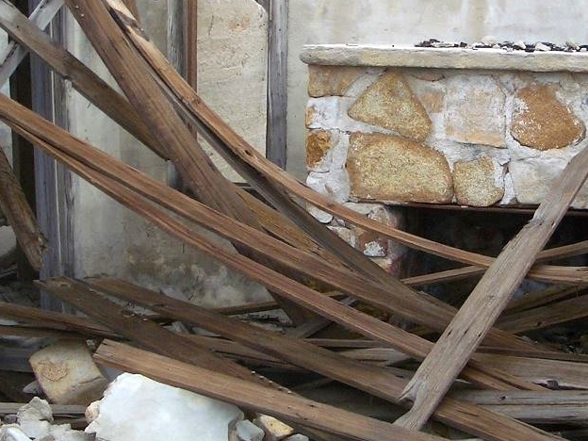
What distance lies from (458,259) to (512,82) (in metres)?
0.93

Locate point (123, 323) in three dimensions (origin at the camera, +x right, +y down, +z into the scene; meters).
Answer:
(-0.71, 0.43, 4.50)

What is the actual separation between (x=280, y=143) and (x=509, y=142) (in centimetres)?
174

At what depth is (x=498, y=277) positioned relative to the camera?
3969 millimetres

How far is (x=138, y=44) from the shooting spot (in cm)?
495

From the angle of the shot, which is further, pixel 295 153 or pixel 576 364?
pixel 295 153

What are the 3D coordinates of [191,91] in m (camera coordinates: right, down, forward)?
(-0.47, -0.60, 4.85)

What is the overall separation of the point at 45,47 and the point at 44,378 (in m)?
1.50

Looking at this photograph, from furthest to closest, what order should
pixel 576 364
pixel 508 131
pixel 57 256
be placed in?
pixel 57 256 → pixel 508 131 → pixel 576 364

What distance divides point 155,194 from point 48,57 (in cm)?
99

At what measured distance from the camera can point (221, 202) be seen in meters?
4.52

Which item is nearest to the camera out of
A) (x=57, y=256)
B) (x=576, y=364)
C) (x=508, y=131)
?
(x=576, y=364)

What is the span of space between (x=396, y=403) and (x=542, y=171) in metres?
1.49

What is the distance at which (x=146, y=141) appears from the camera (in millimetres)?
4845

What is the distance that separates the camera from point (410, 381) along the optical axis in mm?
3705

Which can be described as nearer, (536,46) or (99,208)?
(536,46)

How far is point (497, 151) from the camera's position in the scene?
4.70 metres

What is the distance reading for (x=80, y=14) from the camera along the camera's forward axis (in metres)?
4.82

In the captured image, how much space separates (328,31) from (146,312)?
1886mm

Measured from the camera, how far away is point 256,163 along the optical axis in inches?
183

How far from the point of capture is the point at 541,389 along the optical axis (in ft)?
12.1

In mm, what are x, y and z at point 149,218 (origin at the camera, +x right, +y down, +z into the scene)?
(-594, -13, 4374)

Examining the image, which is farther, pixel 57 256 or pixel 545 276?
pixel 57 256
